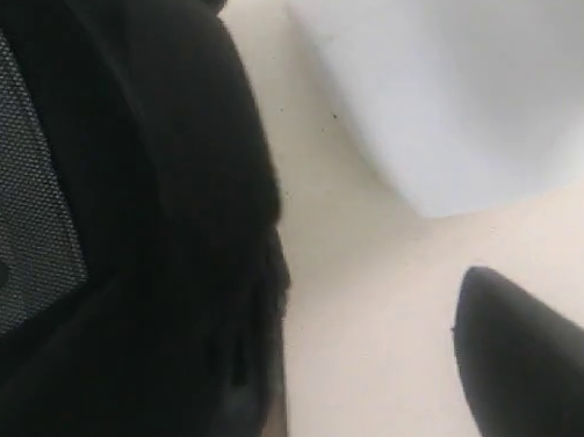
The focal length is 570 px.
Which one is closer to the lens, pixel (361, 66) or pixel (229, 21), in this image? pixel (361, 66)
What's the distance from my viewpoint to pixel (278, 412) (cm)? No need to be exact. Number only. 27
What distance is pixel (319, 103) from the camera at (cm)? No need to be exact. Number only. 27
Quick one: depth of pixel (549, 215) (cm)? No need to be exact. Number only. 27
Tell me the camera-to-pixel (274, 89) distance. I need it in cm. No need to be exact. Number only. 27
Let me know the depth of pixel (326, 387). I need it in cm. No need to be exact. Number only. 27
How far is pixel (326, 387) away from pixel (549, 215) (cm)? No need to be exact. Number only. 13
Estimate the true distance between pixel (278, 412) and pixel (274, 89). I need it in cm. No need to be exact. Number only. 15
